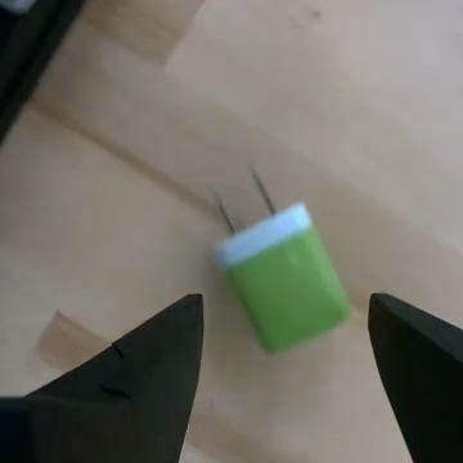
1. In this image, how far are the gripper's fingertips from the green plug-in charger? Report lengths in cm.
0.6 cm
